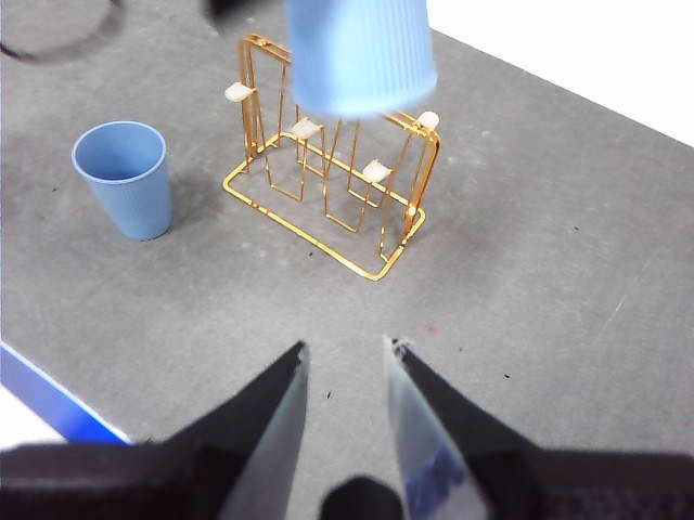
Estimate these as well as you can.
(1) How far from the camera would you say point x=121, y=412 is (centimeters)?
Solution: Around 43.4 cm
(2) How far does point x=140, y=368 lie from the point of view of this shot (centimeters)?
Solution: Around 45.7 cm
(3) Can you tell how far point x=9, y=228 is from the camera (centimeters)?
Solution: Around 51.9 cm
